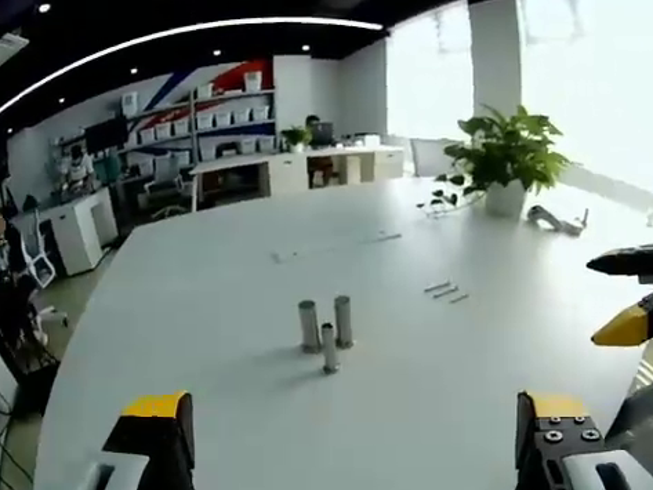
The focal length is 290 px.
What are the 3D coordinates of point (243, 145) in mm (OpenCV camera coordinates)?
(-1499, -1798, 4923)

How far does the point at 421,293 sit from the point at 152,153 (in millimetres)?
5452

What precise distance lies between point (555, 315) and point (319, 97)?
5.723 meters

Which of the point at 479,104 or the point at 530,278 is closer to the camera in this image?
the point at 530,278

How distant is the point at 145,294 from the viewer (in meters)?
0.491

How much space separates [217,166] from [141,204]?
7.266 ft

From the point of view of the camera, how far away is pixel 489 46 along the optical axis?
2070 millimetres

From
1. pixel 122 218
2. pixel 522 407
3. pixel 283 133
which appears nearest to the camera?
pixel 522 407

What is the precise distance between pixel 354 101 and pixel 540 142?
5.042 metres

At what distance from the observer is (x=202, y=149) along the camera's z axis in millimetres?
4705

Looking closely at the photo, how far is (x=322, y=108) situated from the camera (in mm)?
5283

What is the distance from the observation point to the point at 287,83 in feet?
16.211

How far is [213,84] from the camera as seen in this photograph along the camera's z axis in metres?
4.612

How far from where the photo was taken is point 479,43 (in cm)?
215.6

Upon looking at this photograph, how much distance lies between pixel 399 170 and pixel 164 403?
12.124ft

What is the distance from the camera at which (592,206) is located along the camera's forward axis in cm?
101.0

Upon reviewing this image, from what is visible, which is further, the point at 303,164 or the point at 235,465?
the point at 303,164

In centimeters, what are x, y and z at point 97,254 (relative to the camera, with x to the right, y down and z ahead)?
(-266.0, 4.5, 262.0)

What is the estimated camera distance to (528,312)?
365mm

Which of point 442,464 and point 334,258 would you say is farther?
point 334,258

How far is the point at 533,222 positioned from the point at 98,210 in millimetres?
4212

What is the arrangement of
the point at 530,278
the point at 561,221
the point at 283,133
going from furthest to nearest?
the point at 283,133 > the point at 561,221 > the point at 530,278

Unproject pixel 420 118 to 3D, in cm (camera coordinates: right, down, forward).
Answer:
(124.7, -176.3, 360.1)
